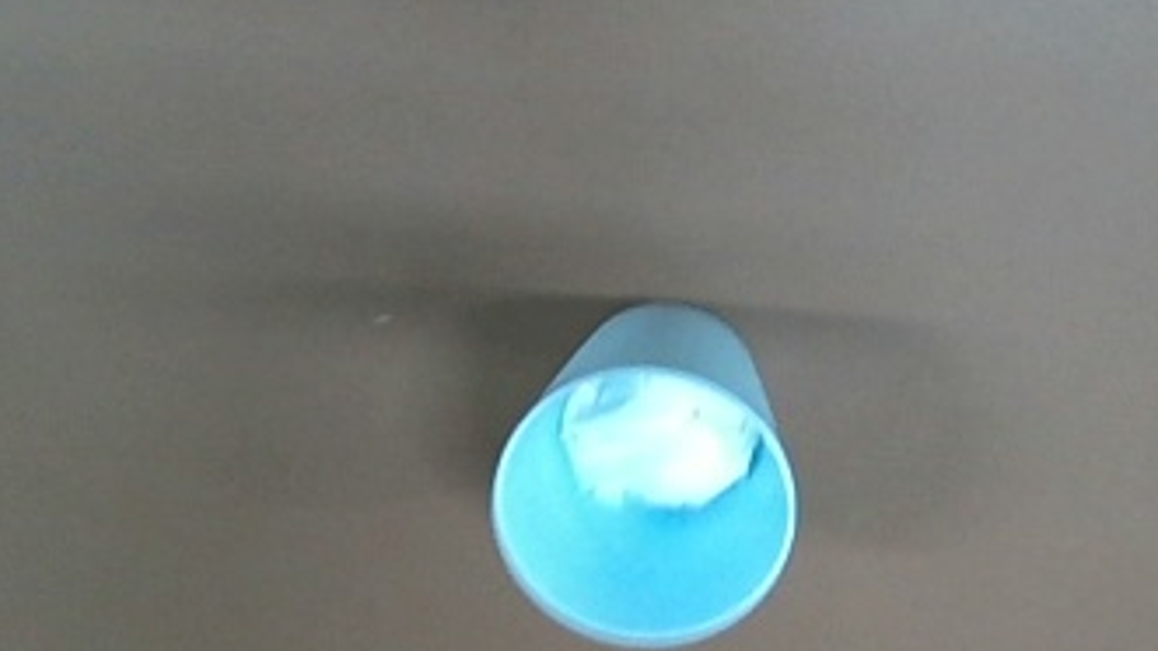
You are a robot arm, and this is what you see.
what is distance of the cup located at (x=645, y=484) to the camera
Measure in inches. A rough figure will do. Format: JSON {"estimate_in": 16}
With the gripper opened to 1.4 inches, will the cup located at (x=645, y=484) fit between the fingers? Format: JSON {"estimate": false}
